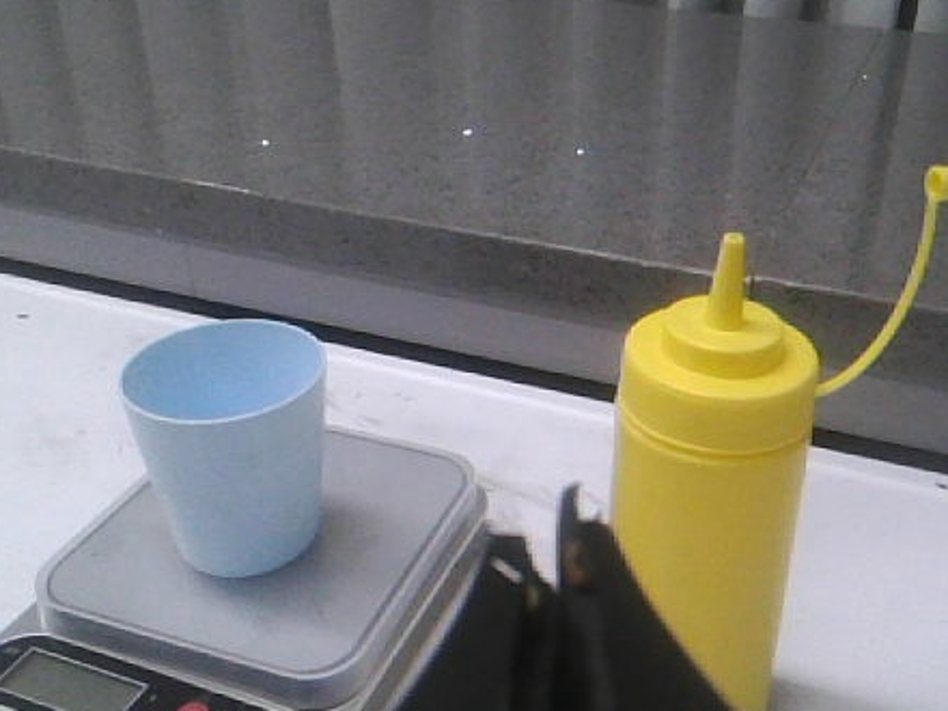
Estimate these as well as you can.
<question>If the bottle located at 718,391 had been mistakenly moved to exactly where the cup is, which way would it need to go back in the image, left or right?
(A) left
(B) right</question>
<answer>B</answer>
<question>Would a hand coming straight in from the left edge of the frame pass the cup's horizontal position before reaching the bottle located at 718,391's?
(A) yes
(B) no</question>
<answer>A</answer>
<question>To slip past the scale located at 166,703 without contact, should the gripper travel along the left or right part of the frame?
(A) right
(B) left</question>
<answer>A</answer>
